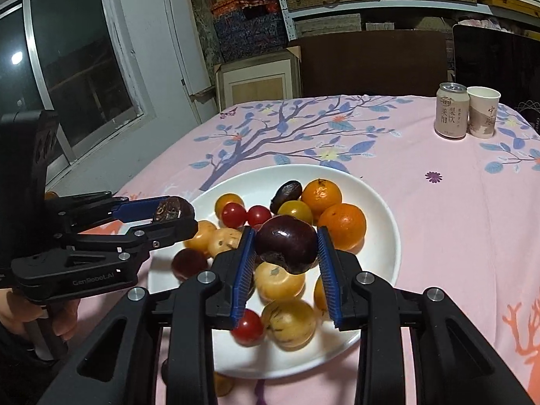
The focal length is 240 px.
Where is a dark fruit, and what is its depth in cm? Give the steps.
Position in the image: (286, 241)
Edges: (277, 264), (299, 219)
Size in the image = √((299 − 277)² + (264 − 219)²) = 50 px
Real size ≈ 2.5 cm
Distance from the camera = focal length × real size / size in the image = 240 × 2.5 / 50 = 12.0 cm
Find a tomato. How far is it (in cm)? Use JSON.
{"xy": [249, 330], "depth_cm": 15.3}
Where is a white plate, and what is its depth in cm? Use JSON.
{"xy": [378, 256], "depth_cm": 19.7}
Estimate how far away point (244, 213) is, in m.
0.252
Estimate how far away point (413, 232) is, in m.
0.228
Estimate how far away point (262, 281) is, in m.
0.185
